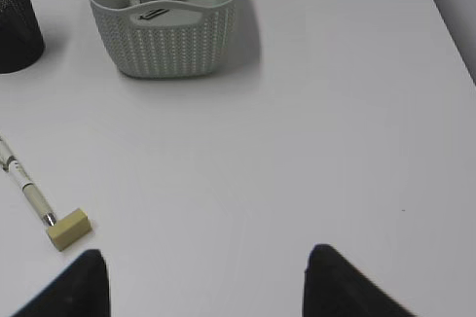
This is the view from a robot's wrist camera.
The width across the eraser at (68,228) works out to 3.2 centimeters.
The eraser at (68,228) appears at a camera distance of 37.0 centimeters.
